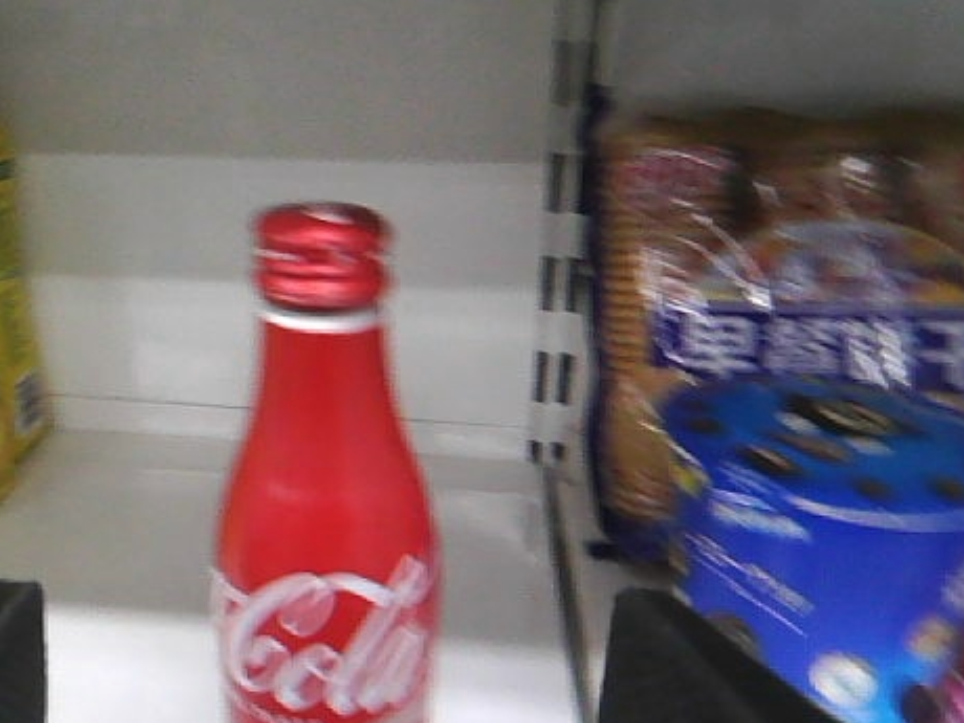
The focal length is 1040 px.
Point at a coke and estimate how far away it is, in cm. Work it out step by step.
Position in the image: (321, 625)
Edges: (216, 570), (439, 570)
Size in the image = 439 - 216 = 223 px
True size ≈ 5.0 cm
Depth = focal length * true size / size in the image = 1040 * 5.0 / 223 = 23.3 cm
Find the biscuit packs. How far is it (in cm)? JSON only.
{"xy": [837, 348], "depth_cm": 40.9}
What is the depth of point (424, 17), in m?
0.473
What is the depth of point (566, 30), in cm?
46.6
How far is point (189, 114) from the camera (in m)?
0.503
